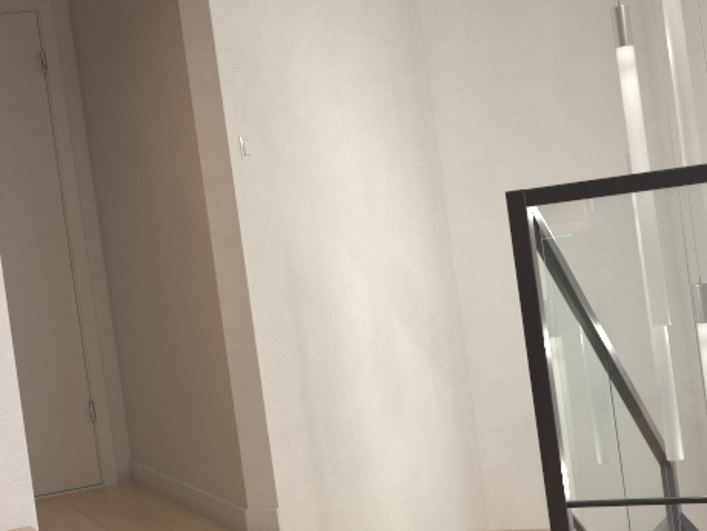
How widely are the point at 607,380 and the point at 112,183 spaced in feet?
8.02

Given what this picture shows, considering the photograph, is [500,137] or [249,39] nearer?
[249,39]

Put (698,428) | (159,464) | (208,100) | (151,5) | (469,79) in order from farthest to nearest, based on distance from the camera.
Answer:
(469,79), (159,464), (151,5), (208,100), (698,428)

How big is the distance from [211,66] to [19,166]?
1.63m

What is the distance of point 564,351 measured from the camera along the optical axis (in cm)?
388

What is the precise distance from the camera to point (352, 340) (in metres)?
5.19

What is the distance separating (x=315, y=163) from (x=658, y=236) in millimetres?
1631

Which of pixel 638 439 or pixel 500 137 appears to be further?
pixel 500 137

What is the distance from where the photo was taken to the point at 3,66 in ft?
18.6

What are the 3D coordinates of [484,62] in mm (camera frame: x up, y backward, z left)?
(968, -6600, -620)

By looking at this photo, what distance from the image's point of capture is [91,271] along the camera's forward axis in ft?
19.0

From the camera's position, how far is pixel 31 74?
18.7ft

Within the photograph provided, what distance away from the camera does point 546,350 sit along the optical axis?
12.7ft

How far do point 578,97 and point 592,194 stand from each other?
10.2 ft

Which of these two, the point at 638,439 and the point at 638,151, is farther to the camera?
the point at 638,151

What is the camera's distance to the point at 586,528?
4180 mm

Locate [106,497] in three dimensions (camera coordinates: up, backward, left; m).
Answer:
(-0.95, -5.51, 1.01)

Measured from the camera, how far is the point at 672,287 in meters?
3.76

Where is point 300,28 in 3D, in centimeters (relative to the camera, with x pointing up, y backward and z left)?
(88, -507, 20)

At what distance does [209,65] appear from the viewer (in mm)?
4385

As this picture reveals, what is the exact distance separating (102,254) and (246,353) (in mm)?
1619

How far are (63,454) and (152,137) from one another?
1.61 meters

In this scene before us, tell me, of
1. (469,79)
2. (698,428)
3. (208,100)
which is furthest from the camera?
(469,79)
